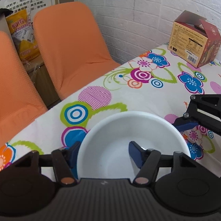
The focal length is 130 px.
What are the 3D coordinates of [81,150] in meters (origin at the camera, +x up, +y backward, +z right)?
(-0.037, -0.112, -0.027)

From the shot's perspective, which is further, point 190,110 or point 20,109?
point 20,109

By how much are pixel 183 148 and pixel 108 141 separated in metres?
0.086

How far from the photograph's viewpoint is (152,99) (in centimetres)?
22.2

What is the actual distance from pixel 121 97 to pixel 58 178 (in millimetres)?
181

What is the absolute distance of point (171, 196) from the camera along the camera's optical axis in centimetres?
4.3

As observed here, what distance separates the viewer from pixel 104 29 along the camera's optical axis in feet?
2.556

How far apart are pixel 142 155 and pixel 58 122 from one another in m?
0.140

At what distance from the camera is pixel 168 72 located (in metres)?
0.281

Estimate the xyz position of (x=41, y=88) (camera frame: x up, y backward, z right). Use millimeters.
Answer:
(151, -755, -462)

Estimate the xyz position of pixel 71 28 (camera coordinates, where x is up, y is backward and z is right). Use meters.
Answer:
(0.414, -0.523, -0.191)

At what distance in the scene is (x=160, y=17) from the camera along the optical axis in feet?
1.527

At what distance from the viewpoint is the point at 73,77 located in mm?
628

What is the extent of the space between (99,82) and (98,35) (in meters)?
0.545

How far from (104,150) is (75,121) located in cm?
7.5

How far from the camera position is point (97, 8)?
26.81 inches

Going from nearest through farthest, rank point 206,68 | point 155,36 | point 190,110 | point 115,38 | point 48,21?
point 190,110
point 206,68
point 48,21
point 155,36
point 115,38

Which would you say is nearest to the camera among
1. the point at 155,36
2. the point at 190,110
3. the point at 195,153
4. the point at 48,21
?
the point at 190,110

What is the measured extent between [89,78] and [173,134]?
1.854 feet

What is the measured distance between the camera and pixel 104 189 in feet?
0.167

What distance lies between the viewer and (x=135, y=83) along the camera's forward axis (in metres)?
0.247

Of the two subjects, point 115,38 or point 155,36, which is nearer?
point 155,36

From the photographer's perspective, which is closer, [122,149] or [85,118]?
[122,149]
